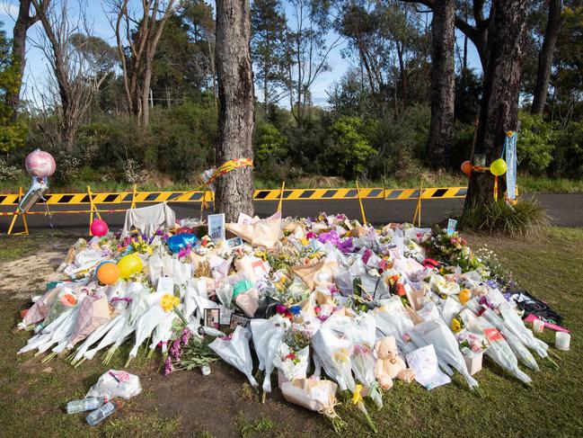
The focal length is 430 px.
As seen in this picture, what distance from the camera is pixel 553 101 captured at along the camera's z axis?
22.5m

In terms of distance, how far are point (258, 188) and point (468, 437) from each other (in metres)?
12.9

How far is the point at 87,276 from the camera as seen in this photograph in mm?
5198

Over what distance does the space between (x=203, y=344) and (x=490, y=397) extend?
90.6 inches

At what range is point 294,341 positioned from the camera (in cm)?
344

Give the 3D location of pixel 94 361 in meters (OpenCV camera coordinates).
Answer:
(-1.67, 1.21, 3.68)

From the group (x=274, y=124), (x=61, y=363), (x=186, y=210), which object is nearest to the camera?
(x=61, y=363)

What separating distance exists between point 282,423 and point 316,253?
2603 millimetres

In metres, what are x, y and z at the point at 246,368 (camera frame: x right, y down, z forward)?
(-0.35, 1.17, 3.39)

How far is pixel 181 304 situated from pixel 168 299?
17cm

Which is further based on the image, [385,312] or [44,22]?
[44,22]

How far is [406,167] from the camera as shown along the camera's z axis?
1557cm

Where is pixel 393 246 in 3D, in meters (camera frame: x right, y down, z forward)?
(1.26, 0.35, 5.37)

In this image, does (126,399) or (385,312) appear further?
(385,312)

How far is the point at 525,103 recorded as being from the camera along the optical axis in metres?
26.1

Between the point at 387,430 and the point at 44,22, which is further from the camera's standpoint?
the point at 44,22

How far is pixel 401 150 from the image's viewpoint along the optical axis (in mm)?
15902

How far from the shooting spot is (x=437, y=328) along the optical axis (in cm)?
351

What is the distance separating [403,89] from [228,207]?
2385cm

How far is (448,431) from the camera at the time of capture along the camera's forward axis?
276 centimetres

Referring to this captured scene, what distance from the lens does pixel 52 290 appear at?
448 cm

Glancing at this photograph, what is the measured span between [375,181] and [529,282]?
10.5 metres

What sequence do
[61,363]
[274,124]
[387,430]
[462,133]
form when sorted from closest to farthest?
[387,430], [61,363], [462,133], [274,124]
